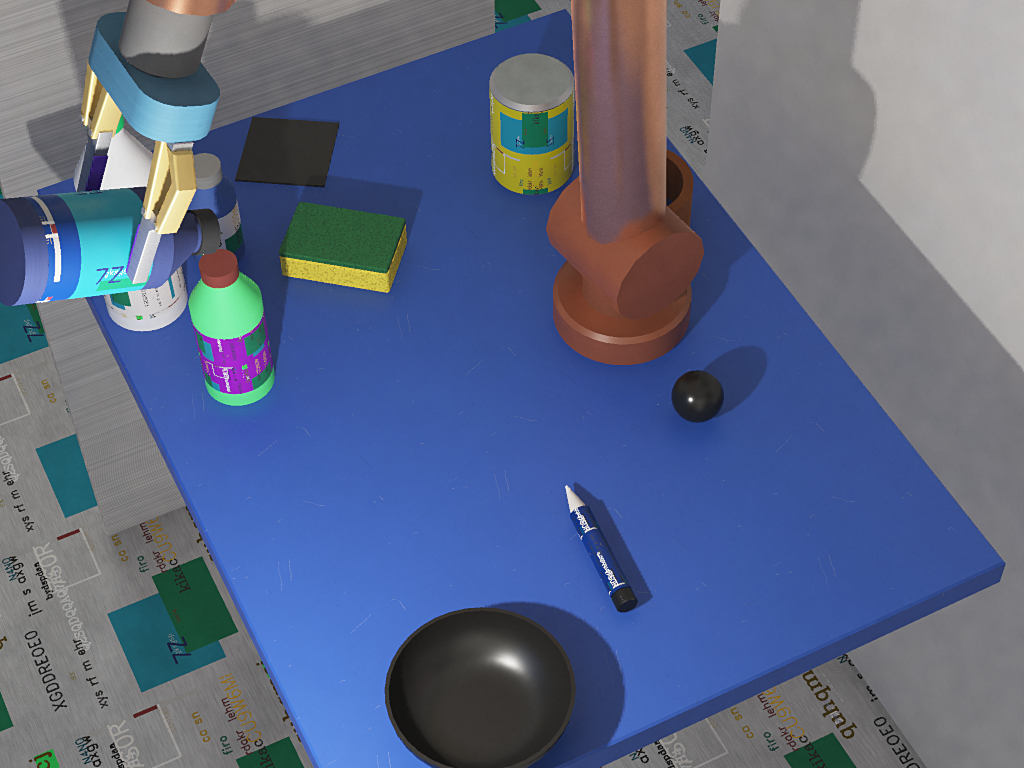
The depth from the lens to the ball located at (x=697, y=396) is 1.57 meters.
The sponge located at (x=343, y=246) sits 1.69 meters from the camera.
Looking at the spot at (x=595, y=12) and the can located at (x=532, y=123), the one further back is the can located at (x=532, y=123).
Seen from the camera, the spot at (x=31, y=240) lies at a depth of 1.18 meters.
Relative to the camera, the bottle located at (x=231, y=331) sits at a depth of 1.55 meters.
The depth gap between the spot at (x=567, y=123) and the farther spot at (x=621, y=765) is 0.57 meters.
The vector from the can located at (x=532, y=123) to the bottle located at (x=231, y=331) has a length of 0.33 meters.
